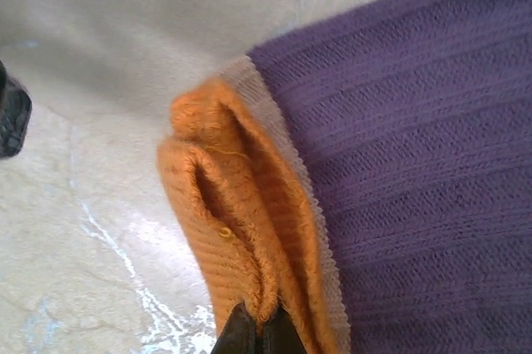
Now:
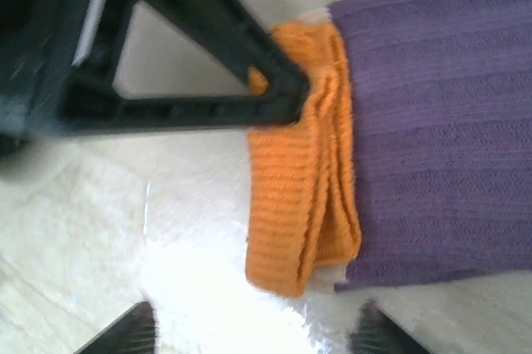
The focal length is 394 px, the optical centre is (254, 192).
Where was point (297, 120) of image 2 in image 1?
moved
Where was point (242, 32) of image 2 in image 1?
moved
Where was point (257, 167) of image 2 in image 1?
moved
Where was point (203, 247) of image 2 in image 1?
[143, 202]
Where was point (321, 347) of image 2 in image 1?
hidden
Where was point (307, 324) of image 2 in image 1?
hidden
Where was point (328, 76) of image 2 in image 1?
moved
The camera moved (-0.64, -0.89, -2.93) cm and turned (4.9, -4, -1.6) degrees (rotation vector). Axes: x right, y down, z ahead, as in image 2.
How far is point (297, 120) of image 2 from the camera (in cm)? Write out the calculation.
Match in image 1: it moved, so can't triangulate
Estimated depth ≈ 12.6 cm
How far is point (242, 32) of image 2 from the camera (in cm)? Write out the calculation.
Match in image 1: it moved, so can't triangulate
Estimated depth ≈ 11.3 cm
